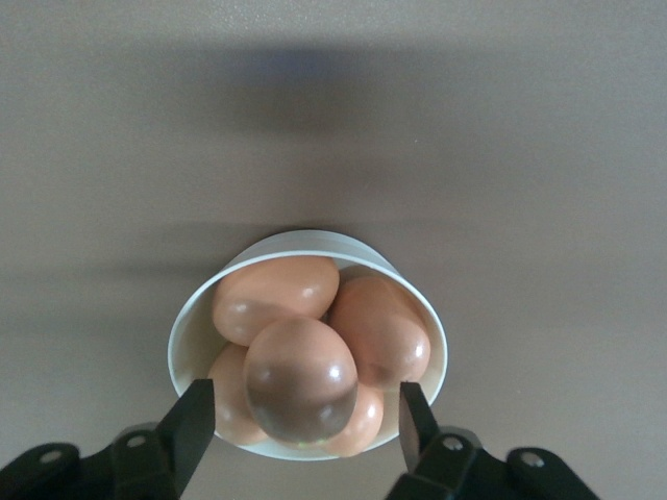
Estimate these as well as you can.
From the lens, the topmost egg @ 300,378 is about 13.8 centimetres away.
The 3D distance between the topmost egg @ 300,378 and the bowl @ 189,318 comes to 6.0 centimetres.
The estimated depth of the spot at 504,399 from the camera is 25.0 centimetres.
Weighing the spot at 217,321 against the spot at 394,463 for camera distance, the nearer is the spot at 217,321.
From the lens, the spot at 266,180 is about 17.9 centimetres away.
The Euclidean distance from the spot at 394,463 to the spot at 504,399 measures 8.7 centimetres.
